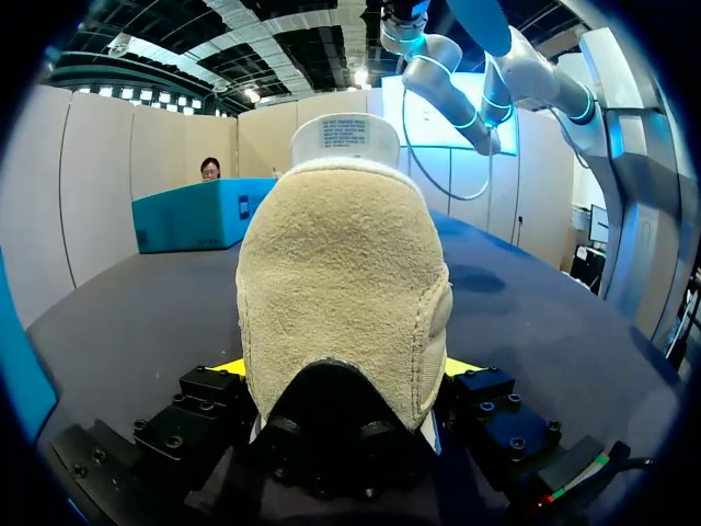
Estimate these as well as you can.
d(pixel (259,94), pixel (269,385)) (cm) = 672.9
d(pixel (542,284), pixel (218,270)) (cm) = 49.3
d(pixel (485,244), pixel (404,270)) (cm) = 48.2
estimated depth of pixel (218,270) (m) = 0.316
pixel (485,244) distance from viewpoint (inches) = 17.6
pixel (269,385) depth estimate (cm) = 6.4
